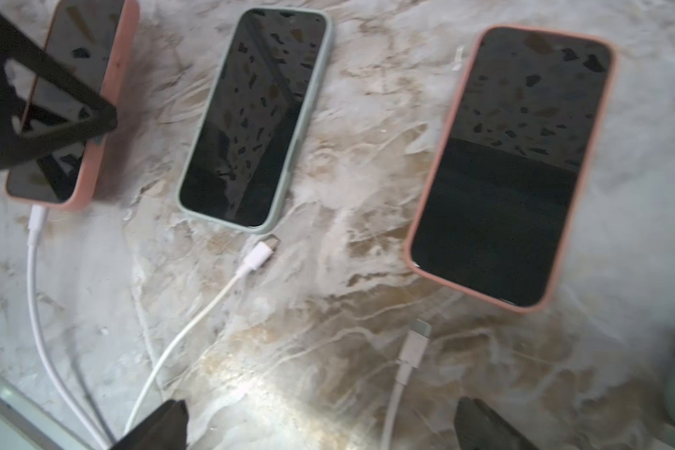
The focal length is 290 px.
Advance the TCP 1 inch along its approach direction: would it remain short of the pink-cased phone at (540, 304)? Yes.
The pink-cased phone at (540, 304), left or right of the fingertips, and how much? A rough figure will do. Write numbers in words. Right four inches.
